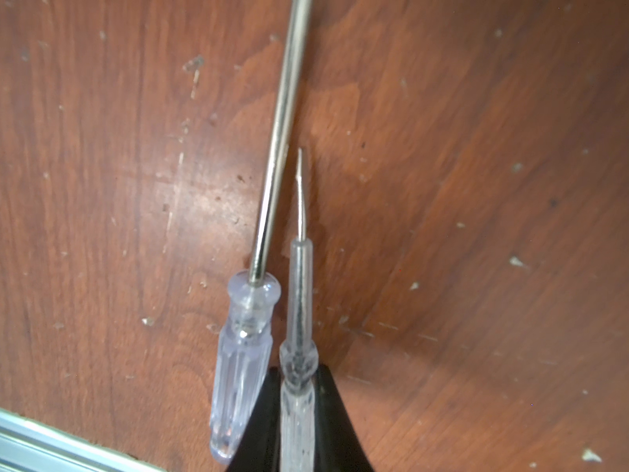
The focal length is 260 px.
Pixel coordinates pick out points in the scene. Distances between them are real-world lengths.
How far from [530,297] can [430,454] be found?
74 mm

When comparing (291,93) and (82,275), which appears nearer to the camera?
(291,93)

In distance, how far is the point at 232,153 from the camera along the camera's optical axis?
0.070 meters

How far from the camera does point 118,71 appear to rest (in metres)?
0.064

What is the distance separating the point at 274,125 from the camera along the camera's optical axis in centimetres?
6.5

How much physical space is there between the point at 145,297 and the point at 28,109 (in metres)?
0.059

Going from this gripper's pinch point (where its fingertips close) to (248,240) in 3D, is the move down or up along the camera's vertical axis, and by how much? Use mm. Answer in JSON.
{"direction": "up", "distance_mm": 49}

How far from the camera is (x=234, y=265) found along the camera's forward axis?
82 mm

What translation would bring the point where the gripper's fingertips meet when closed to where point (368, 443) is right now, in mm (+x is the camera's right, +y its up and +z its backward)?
(26, -29, -14)

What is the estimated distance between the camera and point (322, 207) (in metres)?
0.074

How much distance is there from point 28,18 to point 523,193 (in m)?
0.130

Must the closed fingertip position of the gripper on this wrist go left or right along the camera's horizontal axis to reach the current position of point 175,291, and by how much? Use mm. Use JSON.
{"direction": "left", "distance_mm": 43}

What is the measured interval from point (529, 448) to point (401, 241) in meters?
0.100

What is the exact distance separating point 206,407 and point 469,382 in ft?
0.330

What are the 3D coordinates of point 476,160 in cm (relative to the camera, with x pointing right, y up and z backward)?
(4.1, 1.8, -6.8)

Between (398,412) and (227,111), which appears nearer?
(227,111)

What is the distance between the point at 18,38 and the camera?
0.202 ft

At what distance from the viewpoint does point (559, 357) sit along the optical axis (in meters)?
0.090

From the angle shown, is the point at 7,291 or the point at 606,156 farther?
the point at 7,291

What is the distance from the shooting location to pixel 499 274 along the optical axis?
80mm

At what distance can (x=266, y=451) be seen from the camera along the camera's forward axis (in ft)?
0.200

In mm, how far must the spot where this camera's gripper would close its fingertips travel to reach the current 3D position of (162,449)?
84

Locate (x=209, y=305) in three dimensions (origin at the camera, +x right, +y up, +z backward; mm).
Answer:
(-36, -22, -88)

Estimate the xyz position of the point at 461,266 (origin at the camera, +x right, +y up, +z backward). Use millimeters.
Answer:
(43, -8, -79)
